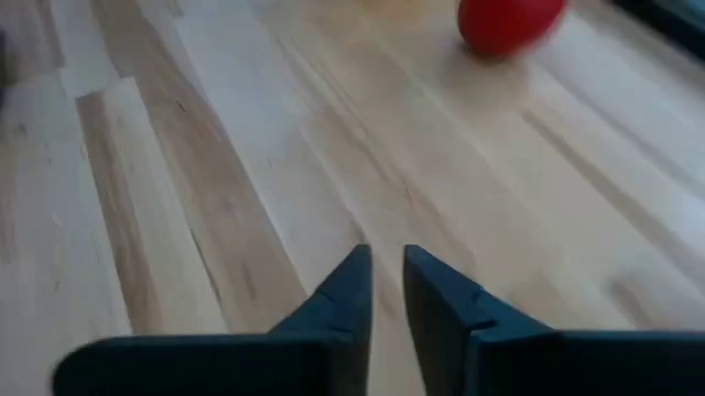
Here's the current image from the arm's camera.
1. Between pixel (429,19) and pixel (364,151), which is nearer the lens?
pixel (364,151)
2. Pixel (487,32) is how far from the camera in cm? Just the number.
23.8
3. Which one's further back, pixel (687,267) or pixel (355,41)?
pixel (355,41)
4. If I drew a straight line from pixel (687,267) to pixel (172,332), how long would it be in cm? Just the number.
27.4
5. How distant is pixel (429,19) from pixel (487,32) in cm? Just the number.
6.9
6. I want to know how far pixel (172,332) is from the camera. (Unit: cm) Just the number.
18.3
